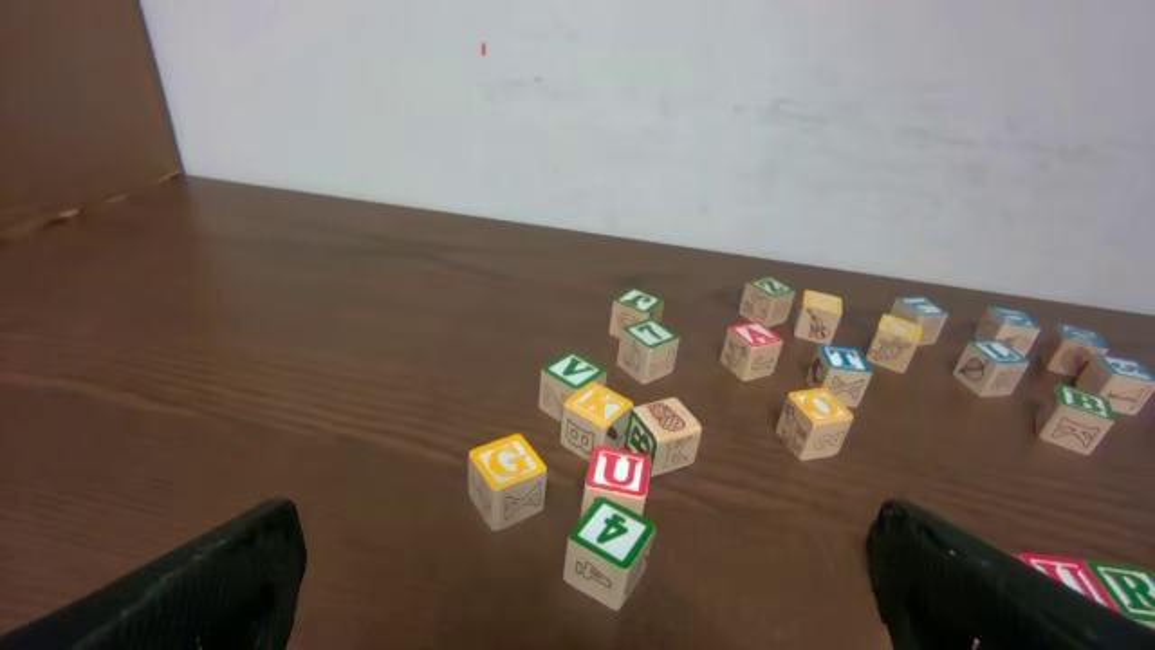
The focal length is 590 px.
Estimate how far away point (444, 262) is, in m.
0.537
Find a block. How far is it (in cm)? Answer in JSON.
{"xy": [508, 468], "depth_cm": 28.8}
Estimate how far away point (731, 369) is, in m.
0.427
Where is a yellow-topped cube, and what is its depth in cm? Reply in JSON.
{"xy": [820, 315], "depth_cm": 46.3}
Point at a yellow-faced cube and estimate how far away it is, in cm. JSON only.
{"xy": [892, 349], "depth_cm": 44.3}
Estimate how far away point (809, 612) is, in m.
0.268
